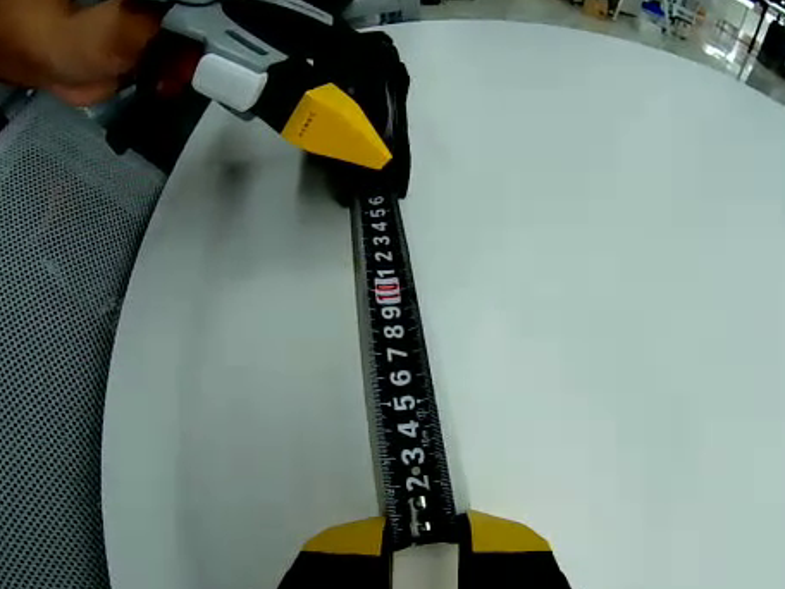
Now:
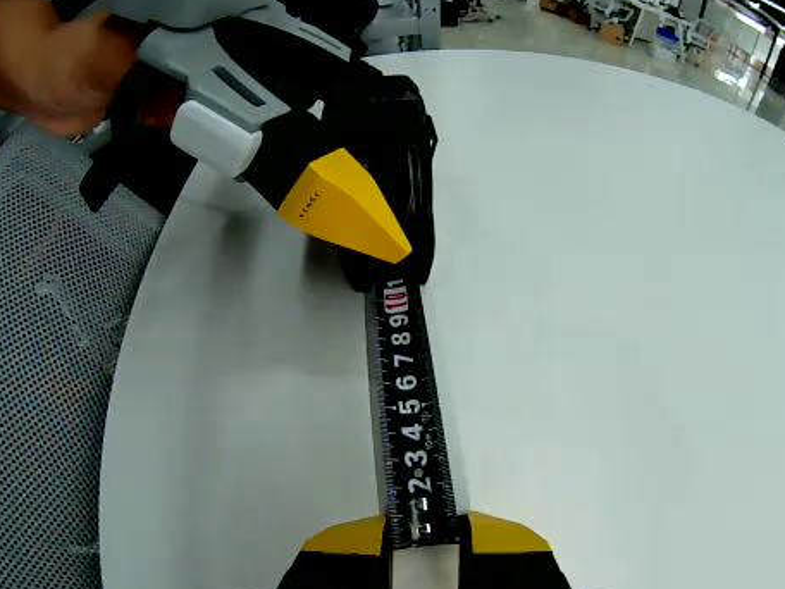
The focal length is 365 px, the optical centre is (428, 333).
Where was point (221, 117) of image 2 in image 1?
[234, 64]
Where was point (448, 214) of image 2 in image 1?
[425, 150]
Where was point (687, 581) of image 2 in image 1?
[674, 470]
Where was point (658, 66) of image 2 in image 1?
[644, 39]
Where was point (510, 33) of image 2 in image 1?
[492, 9]
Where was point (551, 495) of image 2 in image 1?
[526, 372]
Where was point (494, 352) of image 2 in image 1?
[467, 252]
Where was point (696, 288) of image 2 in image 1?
[657, 207]
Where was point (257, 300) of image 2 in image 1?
[256, 229]
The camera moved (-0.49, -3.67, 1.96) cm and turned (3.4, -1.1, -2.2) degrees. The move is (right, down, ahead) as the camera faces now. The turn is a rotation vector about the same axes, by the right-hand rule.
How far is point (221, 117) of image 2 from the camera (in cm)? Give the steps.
In image 1: (234, 64)
Lens distortion: too large to triangulate
Estimated depth ≈ 10.4 cm
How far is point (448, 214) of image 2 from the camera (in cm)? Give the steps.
In image 1: (425, 150)
Lens distortion: too large to triangulate
Estimated depth ≈ 20.0 cm
